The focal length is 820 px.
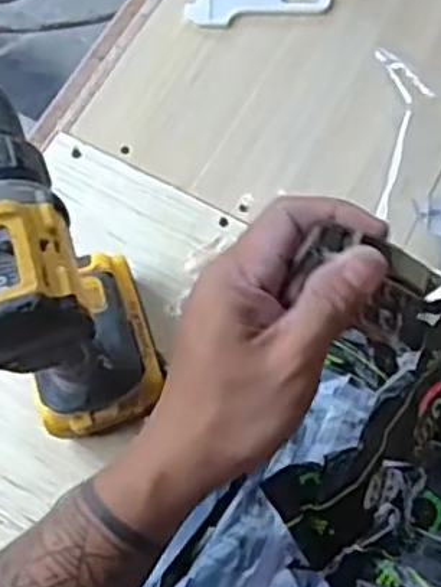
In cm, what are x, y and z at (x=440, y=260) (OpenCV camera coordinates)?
(16.1, -2.4, 59.3)

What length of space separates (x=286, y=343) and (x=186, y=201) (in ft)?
0.965

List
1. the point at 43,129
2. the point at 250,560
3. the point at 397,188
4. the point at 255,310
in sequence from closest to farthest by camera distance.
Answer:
1. the point at 255,310
2. the point at 250,560
3. the point at 397,188
4. the point at 43,129

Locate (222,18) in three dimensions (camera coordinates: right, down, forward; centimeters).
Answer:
(0.1, -23.3, 68.3)

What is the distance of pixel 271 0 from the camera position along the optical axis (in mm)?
684

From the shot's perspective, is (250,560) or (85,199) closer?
(250,560)

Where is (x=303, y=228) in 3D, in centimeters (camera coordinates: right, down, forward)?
(3.8, -3.0, 37.4)

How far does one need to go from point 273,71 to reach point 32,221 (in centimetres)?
35.3

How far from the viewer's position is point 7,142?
39.2 cm

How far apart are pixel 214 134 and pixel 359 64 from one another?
0.439 ft

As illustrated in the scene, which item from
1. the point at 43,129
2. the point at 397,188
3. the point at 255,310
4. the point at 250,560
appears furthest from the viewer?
the point at 43,129

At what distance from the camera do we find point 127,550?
378 millimetres

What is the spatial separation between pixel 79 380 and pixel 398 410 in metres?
0.183

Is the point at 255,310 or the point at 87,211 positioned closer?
the point at 255,310

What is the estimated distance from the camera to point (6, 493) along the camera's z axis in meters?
0.578

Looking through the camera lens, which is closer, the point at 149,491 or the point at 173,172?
the point at 149,491

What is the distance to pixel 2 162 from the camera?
384mm

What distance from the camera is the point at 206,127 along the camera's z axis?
0.653 meters

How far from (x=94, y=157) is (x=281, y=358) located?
34.3 cm

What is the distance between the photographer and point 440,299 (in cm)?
38.2

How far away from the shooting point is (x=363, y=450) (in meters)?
0.457

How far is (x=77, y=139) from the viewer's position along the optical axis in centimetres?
65.8

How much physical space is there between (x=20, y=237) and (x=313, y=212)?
13.0cm
